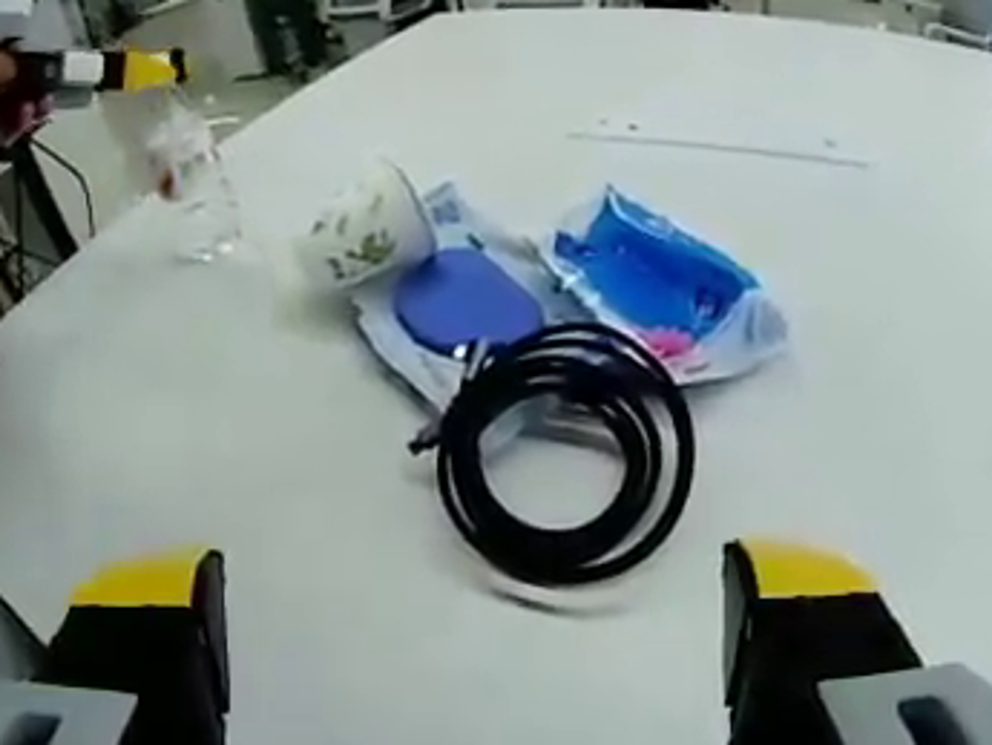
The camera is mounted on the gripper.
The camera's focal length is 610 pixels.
To grab the paper cup from the side while staying clear of the bottle @ [182, 148], approach from its right or left side, camera's view?
=> Right.
To swap the bottle @ [182, 148] and the paper cup, which way should someone at the camera slide the bottle @ [182, 148], left or right?
=> Right.
